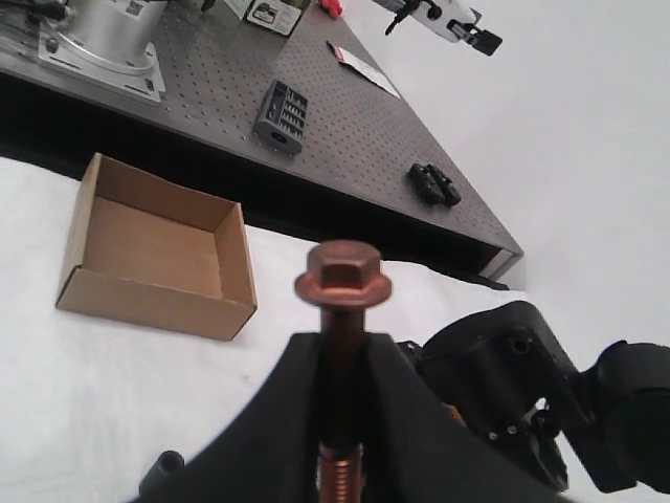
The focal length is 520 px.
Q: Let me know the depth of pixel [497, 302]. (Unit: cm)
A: 91.9
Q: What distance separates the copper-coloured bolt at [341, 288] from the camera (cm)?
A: 10.2
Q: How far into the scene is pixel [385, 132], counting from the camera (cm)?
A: 107.3
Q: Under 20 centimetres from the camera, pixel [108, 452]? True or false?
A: False.
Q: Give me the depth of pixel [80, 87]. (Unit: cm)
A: 53.6
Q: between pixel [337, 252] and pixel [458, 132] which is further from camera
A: pixel [458, 132]
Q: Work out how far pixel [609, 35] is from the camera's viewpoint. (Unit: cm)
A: 96.7
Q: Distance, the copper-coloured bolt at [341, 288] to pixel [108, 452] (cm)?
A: 31.9
